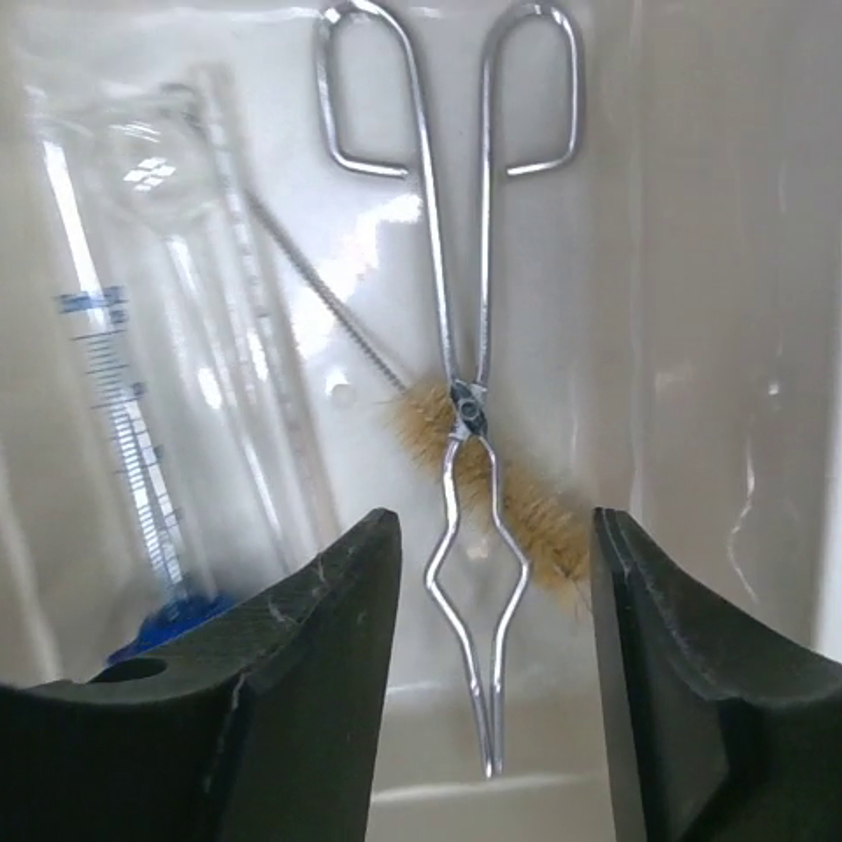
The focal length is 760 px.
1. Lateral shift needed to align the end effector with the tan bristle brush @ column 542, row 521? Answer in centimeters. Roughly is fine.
1 centimeter to the right
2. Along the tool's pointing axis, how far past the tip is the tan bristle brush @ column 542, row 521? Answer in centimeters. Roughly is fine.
approx. 6 centimeters
